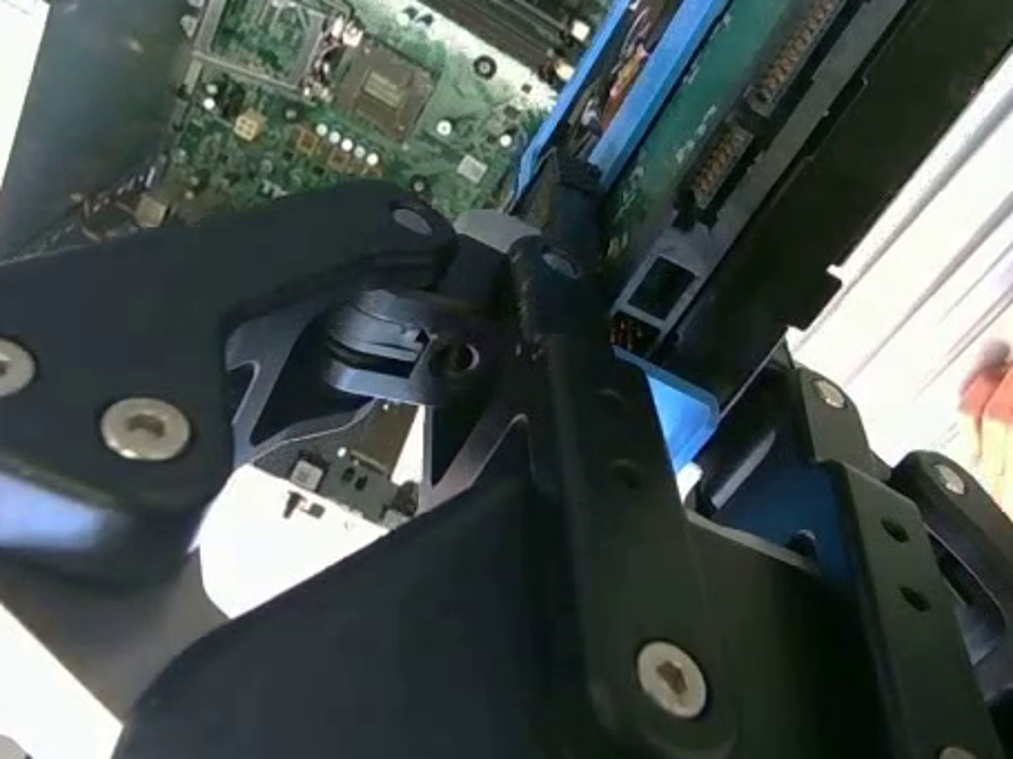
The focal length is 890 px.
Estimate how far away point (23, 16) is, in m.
0.297
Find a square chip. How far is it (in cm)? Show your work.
Position in the image: (381, 85)
Endpoints: (343, 67), (419, 110)
Apparent size = √((419 − 343)² + (110 − 67)²) = 87 px
Physical size ≈ 4.3 cm
Depth = focal length × physical size / apparent size = 890 × 4.3 / 87 = 44.0 cm
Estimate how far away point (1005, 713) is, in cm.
10.0
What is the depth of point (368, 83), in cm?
44.5
